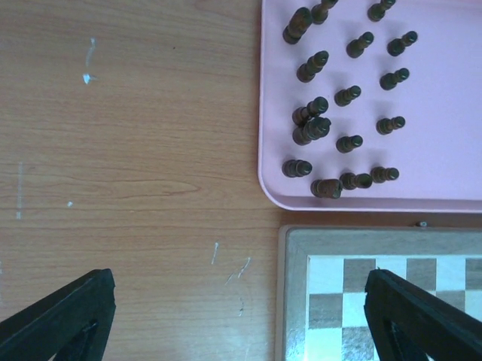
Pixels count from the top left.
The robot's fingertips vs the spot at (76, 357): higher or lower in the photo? Higher
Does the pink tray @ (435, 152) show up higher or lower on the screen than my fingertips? Higher
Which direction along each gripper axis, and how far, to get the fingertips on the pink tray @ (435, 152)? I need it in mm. 197 mm right, 25 mm down and 209 mm forward
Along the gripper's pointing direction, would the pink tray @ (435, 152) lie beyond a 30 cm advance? No
